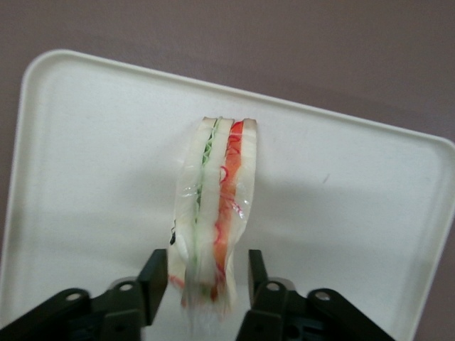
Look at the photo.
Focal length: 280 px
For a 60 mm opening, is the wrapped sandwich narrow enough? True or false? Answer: True
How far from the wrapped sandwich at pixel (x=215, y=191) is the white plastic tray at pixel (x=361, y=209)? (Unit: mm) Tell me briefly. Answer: roughly 153 mm
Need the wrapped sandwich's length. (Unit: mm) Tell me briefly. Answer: Roughly 132 mm.
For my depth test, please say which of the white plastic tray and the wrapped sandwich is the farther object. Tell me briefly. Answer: The white plastic tray, I'd say.
